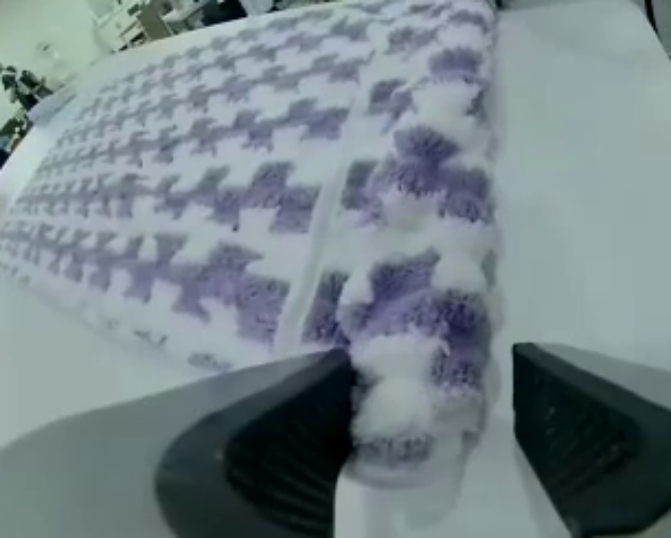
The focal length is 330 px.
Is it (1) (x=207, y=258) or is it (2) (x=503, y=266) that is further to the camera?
(1) (x=207, y=258)

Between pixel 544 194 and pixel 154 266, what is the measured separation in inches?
8.38

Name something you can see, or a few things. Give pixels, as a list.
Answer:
- thin roll (435, 178)

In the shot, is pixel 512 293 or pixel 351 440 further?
pixel 512 293

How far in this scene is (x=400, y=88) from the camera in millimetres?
168

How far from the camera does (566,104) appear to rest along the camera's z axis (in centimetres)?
13.2

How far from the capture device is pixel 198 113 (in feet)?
0.869

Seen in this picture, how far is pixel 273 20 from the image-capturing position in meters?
0.316

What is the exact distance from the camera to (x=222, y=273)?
0.171 m

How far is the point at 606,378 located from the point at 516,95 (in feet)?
0.513

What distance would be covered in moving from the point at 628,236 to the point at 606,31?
16.6 cm

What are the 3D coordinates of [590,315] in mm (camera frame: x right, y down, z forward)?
(90, 22, 100)

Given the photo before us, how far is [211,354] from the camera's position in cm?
15.6

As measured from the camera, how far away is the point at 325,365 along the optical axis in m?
0.091

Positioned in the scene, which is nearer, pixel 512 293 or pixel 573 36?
pixel 512 293

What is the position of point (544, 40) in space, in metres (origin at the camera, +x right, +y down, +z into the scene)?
(0.134, -0.149, 0.155)

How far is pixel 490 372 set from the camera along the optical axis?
0.379 feet

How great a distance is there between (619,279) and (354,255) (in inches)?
4.17
